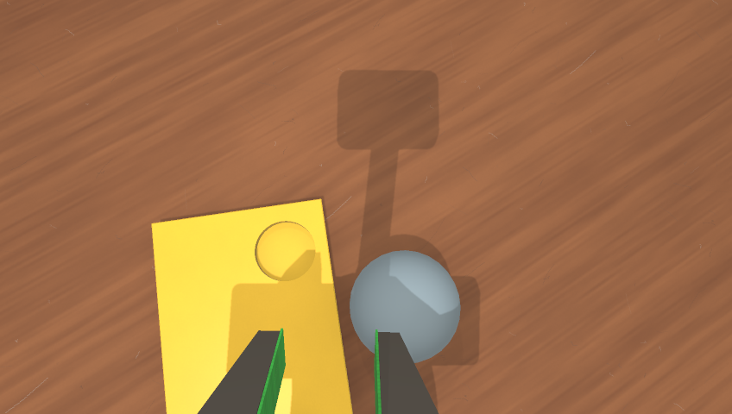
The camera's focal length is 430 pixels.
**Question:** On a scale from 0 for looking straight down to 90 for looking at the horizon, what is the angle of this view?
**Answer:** 11°

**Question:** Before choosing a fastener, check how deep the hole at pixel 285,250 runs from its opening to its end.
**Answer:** 0.006 m

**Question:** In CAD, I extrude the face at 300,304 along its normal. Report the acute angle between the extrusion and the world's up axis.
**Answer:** 0°

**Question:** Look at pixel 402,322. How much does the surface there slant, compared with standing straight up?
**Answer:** 74°

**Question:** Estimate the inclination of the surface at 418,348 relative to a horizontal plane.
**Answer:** 41°

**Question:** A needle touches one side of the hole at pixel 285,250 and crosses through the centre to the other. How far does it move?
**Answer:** 0.034 m

